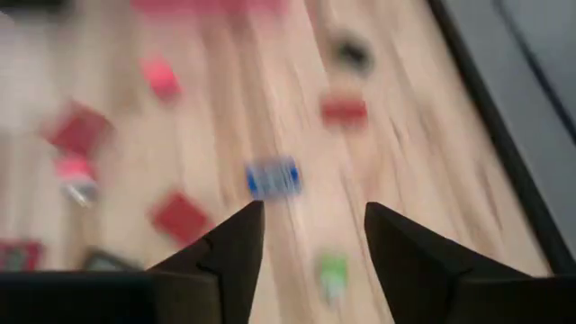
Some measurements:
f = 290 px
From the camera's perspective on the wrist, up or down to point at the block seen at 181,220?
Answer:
down
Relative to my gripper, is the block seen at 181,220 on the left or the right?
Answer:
left
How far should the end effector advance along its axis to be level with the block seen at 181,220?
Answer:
17.6 centimetres
